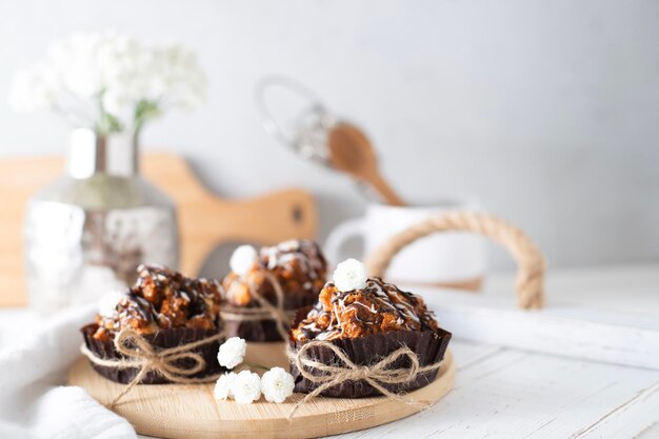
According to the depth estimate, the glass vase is 90.8 centimetres from the camera.
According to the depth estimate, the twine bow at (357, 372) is 67.5 centimetres from the camera.
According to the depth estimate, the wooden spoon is 104.7 centimetres from the camera.
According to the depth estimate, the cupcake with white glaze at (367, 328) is 67.9 centimetres from the camera.
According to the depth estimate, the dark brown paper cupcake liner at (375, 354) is 67.9 centimetres from the camera.
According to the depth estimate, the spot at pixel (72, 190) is 92.0 centimetres from the camera.
